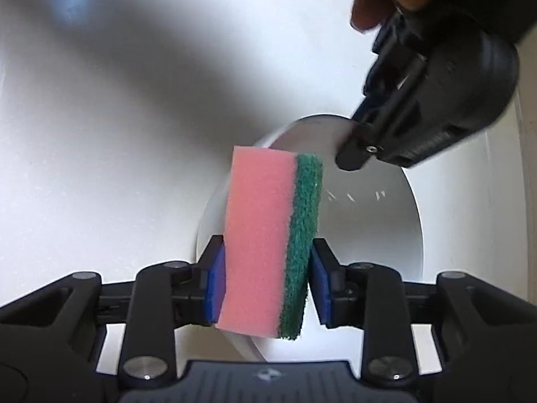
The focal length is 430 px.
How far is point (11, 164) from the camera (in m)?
0.220
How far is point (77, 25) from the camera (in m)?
0.259
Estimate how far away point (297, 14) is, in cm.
38.6
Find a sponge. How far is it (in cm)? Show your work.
Position in the image: (275, 187)
Edge pixels: (258, 335), (279, 150)
Size in pixels = sqrt((279 - 258)^2 + (335 - 150)^2) = 186 px
True size ≈ 5.9 cm
Distance from the camera = focal length * true size / size in pixels = 430 * 5.9 / 186 = 13.6 cm
